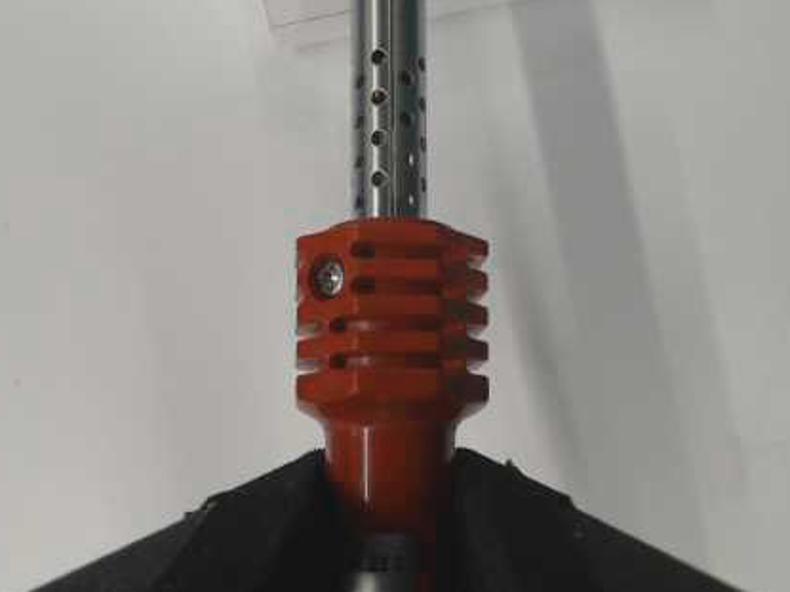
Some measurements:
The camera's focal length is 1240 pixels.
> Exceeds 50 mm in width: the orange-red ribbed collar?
no
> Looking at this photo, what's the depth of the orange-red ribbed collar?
Roughly 144 mm from the viewpoint.
